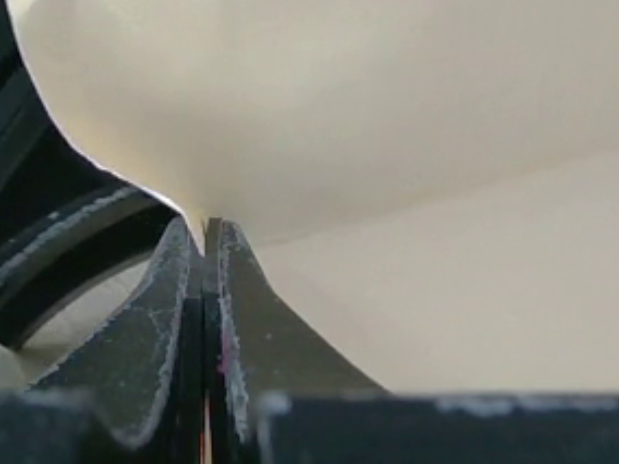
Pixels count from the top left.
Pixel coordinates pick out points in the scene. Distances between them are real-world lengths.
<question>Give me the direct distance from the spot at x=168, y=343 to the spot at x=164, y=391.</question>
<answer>1.4 cm</answer>
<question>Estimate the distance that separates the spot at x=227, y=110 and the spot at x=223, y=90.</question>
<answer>0.4 cm</answer>
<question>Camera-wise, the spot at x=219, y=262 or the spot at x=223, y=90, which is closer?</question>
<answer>the spot at x=219, y=262</answer>
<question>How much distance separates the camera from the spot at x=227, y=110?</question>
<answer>16.2 cm</answer>
